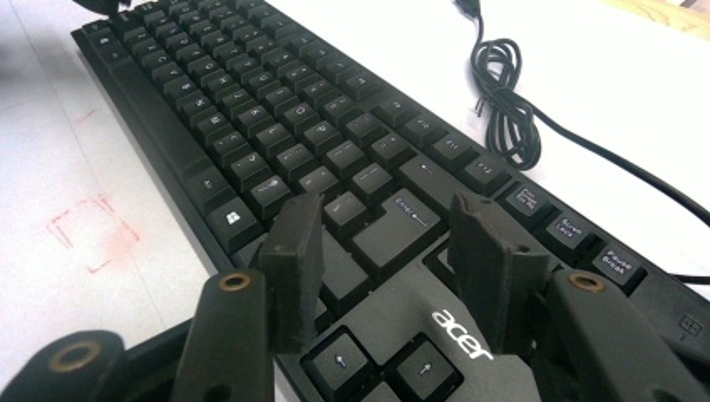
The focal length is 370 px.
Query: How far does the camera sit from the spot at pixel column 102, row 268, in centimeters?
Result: 15.9
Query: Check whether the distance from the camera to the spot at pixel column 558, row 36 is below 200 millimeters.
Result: no
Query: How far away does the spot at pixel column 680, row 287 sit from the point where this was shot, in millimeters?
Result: 128
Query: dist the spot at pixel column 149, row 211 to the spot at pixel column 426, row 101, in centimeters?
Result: 16.6
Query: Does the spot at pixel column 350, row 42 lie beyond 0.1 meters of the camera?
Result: yes
